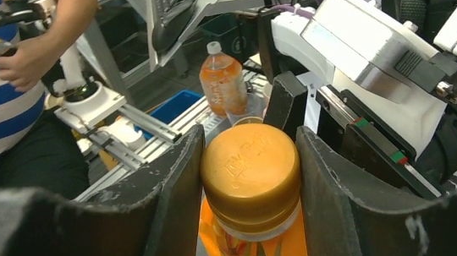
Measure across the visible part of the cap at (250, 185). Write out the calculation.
Actual span ≈ 3.9 cm
Edges: (250, 123), (250, 232)
Apparent span = 232 − 123 = 109 px
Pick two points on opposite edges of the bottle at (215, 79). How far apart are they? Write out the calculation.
Actual span ≈ 10.5 cm
Edges: (200, 83), (242, 74)
Apparent span = √((242 − 200)² + (83 − 74)²) = 43 px
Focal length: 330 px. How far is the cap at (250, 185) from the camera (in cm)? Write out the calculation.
Depth = focal length × actual span ÷ apparent span = 330 × 3.9 ÷ 109 = 11.8 cm
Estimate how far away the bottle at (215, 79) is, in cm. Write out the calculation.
Depth = focal length × actual span ÷ apparent span = 330 × 10.5 ÷ 43 = 80.6 cm
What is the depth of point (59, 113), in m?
0.940
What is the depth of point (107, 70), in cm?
209.6
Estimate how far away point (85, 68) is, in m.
0.965
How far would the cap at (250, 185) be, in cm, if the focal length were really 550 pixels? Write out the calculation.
Depth = focal length × actual span ÷ apparent span = 550 × 3.9 ÷ 109 = 19.7 cm
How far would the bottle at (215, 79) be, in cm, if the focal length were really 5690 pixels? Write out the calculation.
Depth = focal length × actual span ÷ apparent span = 5690 × 10.5 ÷ 43 = 1389.4 cm
